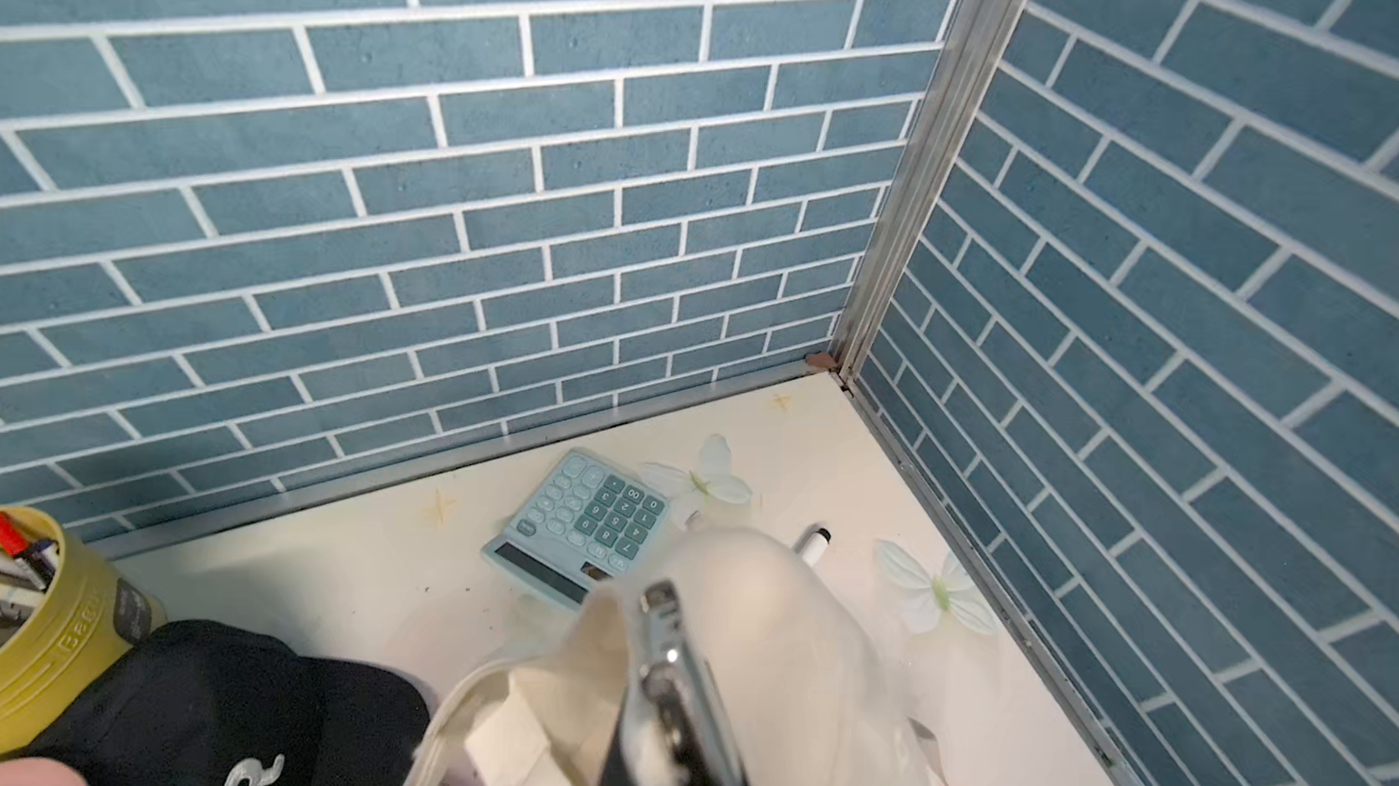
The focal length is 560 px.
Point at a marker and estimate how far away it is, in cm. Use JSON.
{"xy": [17, 592], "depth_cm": 36.1}
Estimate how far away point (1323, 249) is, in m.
0.329
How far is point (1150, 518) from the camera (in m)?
0.443
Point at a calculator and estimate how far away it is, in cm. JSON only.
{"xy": [586, 525], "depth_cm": 53.1}
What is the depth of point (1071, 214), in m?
0.463
